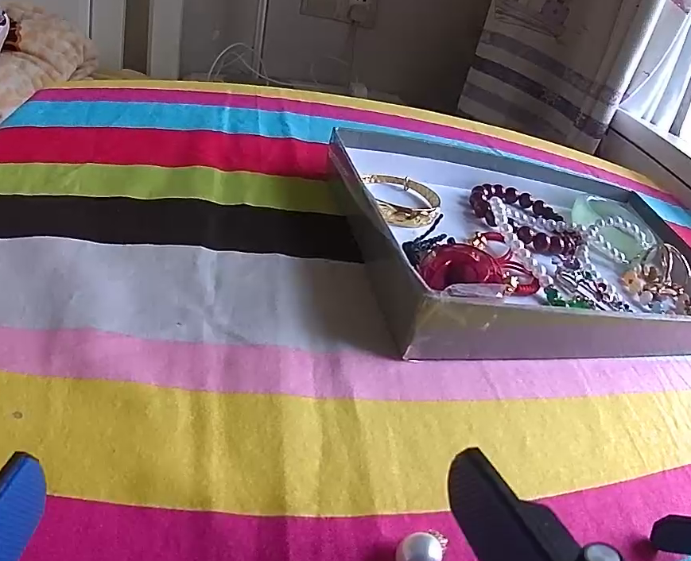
What is the distance between the camera and the spot at pixel column 476, row 75? Report lengths in mm.
=> Approx. 909 millimetres
Looking from the camera, how much further away is the spot at pixel column 115, row 46 than the spot at pixel column 320, row 103? Report lengths in mm.
=> Approx. 455 millimetres
Checking: how far is the spot at pixel column 507, row 124 from my camera right now? Report lengths in mm.
=> Approx. 888 millimetres
Please tell me the depth of the spot at pixel column 634, row 508 as seen from the camera. Report lengths in mm.
=> Approx. 160 millimetres
The spot at pixel column 465, row 117 is how far from the camera? Report lengths in mm.
=> Approx. 935 millimetres
How far from the spot at pixel column 507, row 124 is the spot at pixel column 320, row 103? Report lengths in mm.
=> Approx. 571 millimetres
